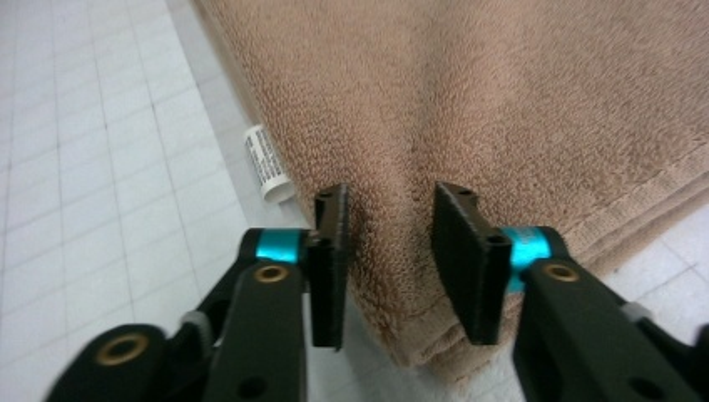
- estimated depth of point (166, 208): 14.5 cm
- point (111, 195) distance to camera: 15.3 cm
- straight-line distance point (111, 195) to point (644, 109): 20.7 cm
